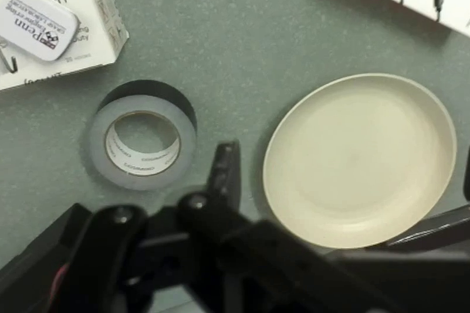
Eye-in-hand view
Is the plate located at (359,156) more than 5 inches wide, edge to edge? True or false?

true

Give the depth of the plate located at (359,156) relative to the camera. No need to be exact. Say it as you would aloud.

twenty-three inches

